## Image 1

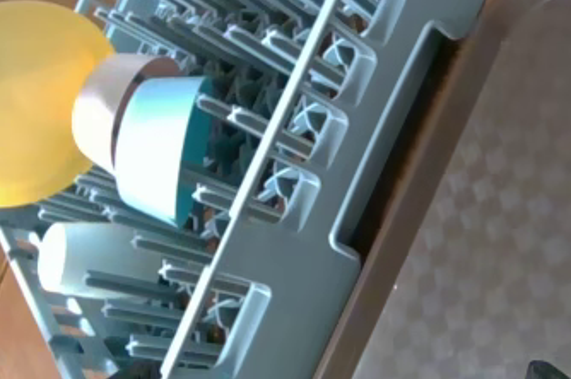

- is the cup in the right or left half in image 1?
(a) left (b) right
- (a) left
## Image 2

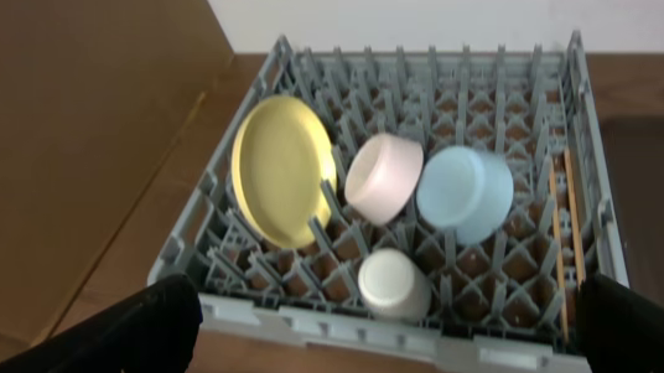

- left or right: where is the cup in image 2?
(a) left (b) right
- (b) right
